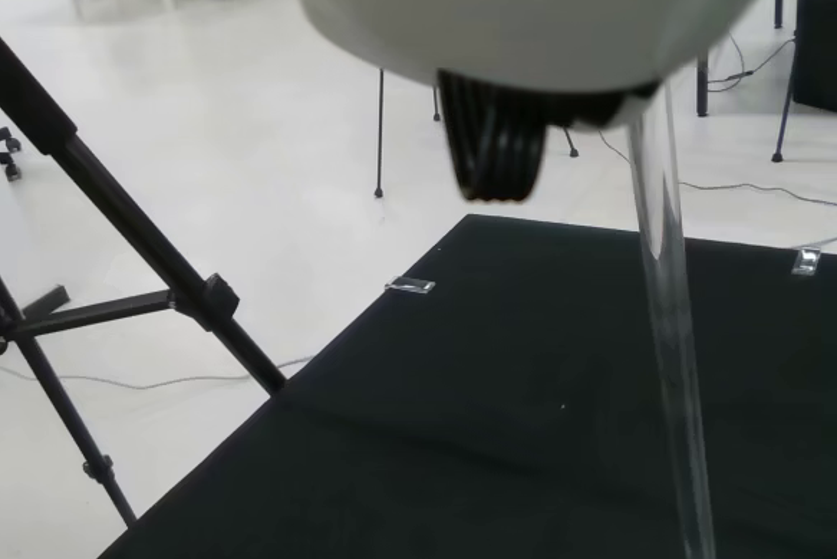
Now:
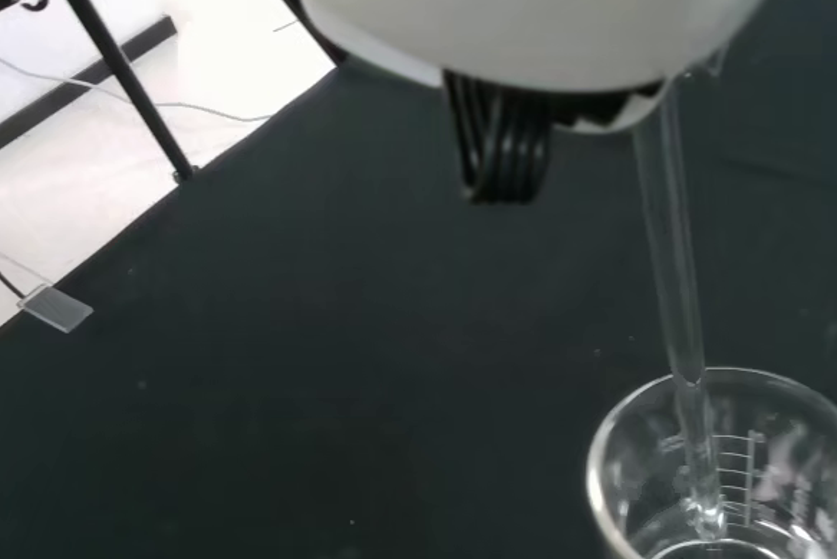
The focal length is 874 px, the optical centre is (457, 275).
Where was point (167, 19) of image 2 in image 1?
[60, 289]
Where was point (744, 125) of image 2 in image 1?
[611, 453]
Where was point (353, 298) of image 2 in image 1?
out of view
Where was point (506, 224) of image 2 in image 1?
[431, 550]
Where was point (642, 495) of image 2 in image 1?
out of view
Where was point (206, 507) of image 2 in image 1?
out of view
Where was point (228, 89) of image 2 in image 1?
[124, 357]
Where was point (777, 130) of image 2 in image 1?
[636, 457]
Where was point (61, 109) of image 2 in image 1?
out of view
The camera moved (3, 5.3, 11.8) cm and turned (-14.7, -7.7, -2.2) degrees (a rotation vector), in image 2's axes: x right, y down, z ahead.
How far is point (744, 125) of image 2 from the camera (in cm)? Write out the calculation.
Same point in image 1: (611, 453)
Lens distortion: small
Corrected for the turn = (611, 453) rotated by (14.7, 7.7, 2.2) degrees = (729, 236)
Parallax in y = 236 − 125 = 111 px
Pixels from centre = 236 − 275 = -39 px
Depth = (focal length × move down − pixels from centre × move ahead) / parallax = (874 × 5.3 − (-39) × 11.8) / 111 = (4632.2 − (-460.2)) / 111 = 5092.4 / 111 = 45.9 cm
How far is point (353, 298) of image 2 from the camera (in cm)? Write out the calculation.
Same point in image 1: out of view, so can't triangulate
Depth by eye ≈ 42.8 cm
